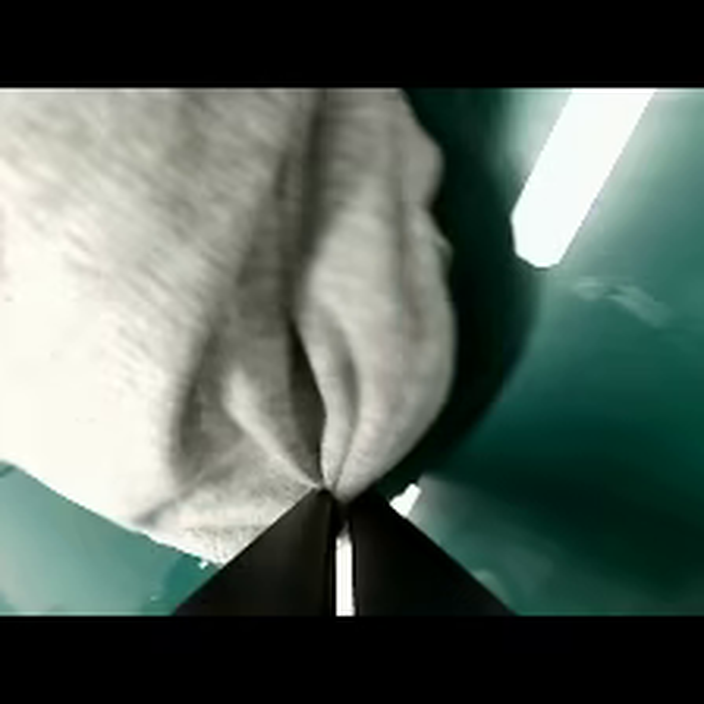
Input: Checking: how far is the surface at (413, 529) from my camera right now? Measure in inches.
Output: Roughly 5.3 in
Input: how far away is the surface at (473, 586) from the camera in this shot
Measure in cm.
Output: Roughly 11.1 cm
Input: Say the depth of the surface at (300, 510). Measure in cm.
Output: Roughly 14.5 cm
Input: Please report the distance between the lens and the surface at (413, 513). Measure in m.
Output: Roughly 0.166 m
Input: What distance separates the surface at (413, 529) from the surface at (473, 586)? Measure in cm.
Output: Roughly 2.4 cm
